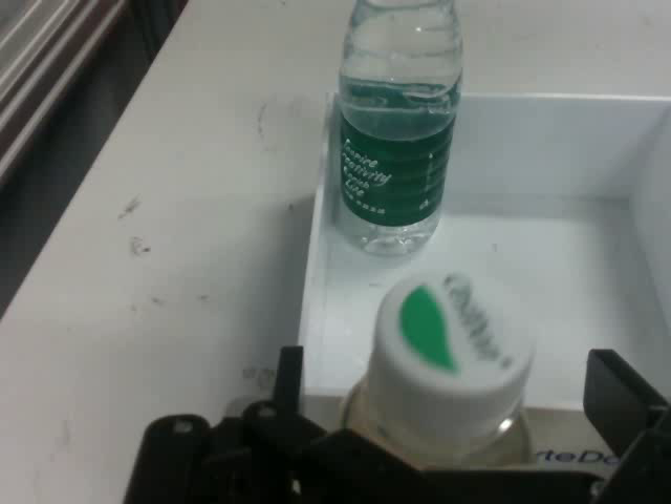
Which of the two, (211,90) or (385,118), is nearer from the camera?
(385,118)

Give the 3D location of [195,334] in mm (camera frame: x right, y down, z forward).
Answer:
(-79, 46, 355)

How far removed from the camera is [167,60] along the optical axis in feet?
1.744

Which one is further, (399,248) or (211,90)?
(211,90)

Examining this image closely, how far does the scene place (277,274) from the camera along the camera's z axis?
1.253ft

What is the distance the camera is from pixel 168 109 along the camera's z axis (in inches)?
19.22

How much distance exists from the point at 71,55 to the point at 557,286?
21.79 inches

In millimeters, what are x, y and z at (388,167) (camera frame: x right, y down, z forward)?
(27, -43, 327)

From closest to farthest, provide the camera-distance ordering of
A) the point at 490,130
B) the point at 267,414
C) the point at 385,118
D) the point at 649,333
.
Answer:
the point at 267,414, the point at 385,118, the point at 649,333, the point at 490,130

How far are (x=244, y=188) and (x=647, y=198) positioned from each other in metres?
0.254

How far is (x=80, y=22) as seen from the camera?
68.3 centimetres

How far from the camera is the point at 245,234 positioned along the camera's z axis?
15.89 inches

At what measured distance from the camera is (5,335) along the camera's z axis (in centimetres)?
35.5

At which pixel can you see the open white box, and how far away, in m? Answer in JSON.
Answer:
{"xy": [315, 305], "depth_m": 0.302}

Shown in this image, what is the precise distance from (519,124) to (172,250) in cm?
22.3

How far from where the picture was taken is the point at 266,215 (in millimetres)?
414

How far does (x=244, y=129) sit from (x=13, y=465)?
269mm

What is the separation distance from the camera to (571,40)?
54.3 centimetres
